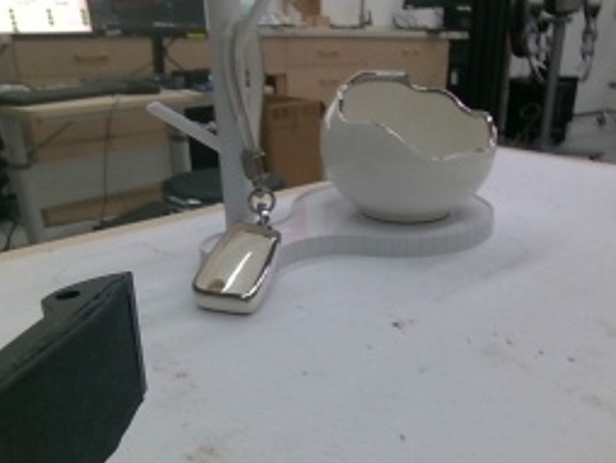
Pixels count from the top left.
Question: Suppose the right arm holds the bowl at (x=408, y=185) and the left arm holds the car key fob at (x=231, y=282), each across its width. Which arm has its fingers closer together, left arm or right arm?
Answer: Left arm

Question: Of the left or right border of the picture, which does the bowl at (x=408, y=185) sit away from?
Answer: Left

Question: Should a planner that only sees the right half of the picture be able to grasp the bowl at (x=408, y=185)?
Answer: Yes

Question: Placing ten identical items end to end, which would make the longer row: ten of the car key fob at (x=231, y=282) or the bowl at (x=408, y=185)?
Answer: The bowl

